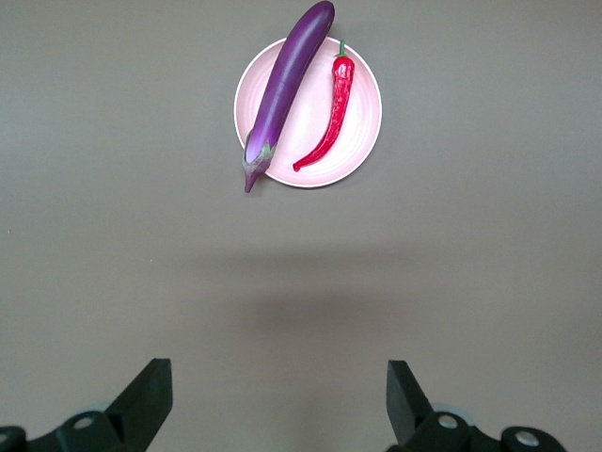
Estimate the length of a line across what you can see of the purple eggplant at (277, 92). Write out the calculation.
Actual span ≈ 3.7 cm
Edges: (265, 87), (293, 99)
Span in pixels = √((293 − 265)² + (99 − 87)²) = 30 px
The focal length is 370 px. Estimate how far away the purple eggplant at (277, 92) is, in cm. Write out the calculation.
Distance = focal length × actual span ÷ span in pixels = 370 × 3.7 ÷ 30 = 45.6 cm
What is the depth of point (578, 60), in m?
0.48
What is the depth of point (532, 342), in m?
0.55
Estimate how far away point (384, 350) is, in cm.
55.5
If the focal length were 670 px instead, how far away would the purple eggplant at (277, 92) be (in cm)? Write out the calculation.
Distance = focal length × actual span ÷ span in pixels = 670 × 3.7 ÷ 30 = 82.6 cm
